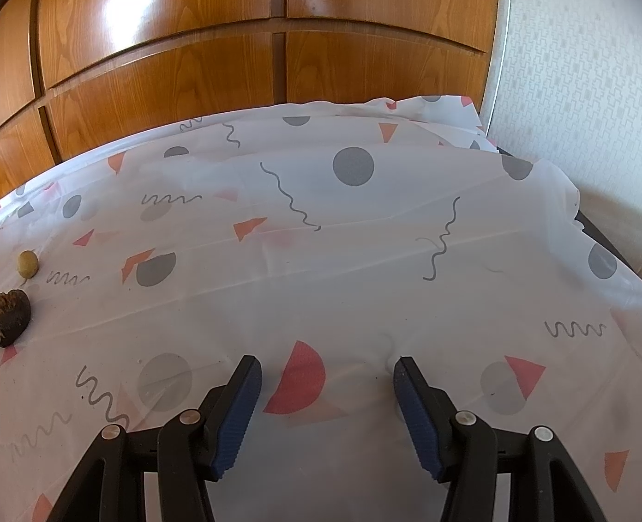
| d(the surface at (130,378), the surface at (321,61)) | 43.2 cm |
| the surface at (130,378)-to-surface at (321,61) depth gap | 23.4 cm |
| Euclidean distance the surface at (307,460) to the surface at (384,481) | 3.1 cm |
| lens-to-surface at (526,360) distance | 11.7 cm |
| how much farther the surface at (550,284) is than the surface at (307,460) | 6.7 cm |
| the surface at (384,481) range from camera | 8.2 cm |
| camera depth of the surface at (297,338) | 13.1 cm |
